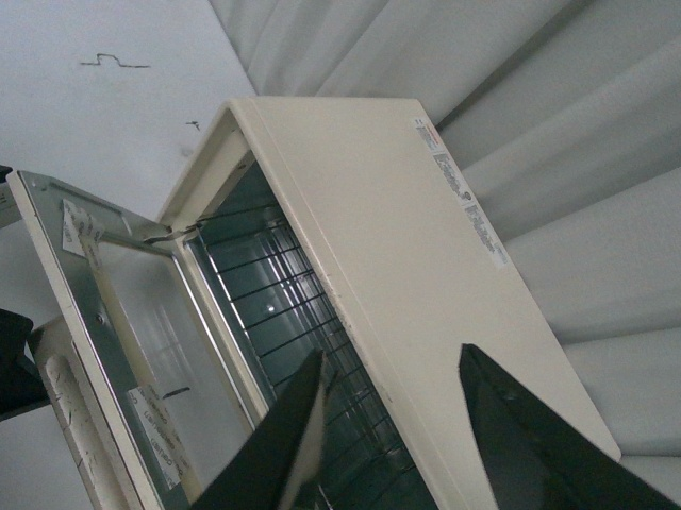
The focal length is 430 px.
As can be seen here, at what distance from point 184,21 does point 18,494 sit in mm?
532

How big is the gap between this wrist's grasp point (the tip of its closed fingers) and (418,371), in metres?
0.151

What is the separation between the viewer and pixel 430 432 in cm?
22.6

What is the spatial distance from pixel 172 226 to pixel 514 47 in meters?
0.295

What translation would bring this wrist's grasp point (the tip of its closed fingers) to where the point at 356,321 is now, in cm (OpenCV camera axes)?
(0.1, 1.1, 12.8)

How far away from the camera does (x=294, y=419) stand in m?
0.074

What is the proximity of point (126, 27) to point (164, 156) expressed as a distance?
0.174 m

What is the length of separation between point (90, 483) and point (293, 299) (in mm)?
250

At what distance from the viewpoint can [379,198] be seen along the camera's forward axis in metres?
0.287

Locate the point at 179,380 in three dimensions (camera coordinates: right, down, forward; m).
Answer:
(-0.138, 0.103, 0.358)

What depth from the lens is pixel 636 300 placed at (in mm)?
303

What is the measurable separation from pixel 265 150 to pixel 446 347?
6.35 inches

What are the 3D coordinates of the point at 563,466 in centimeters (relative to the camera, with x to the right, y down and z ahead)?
(3.3, 3.1, 6.3)

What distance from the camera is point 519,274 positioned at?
361 millimetres

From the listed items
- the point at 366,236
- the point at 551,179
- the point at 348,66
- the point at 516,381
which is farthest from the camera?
the point at 348,66

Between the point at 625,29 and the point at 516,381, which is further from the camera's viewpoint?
the point at 625,29

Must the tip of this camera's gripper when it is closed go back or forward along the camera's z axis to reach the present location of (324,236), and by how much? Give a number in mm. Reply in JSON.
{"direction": "forward", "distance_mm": 140}

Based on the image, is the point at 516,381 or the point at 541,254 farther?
the point at 541,254

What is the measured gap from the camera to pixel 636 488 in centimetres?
5.9

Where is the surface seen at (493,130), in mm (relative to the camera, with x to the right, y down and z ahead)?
(129, -111, 359)

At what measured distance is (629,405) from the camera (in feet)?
1.086

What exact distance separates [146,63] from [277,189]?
0.357m

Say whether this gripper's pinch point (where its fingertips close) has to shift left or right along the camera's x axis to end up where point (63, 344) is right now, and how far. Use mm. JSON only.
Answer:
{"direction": "left", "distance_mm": 137}

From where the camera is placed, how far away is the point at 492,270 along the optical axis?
337 mm

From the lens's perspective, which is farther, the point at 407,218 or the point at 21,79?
the point at 21,79

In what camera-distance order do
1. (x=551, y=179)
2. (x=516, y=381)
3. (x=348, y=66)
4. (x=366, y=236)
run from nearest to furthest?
1. (x=516, y=381)
2. (x=366, y=236)
3. (x=551, y=179)
4. (x=348, y=66)

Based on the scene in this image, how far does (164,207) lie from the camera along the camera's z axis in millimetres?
322
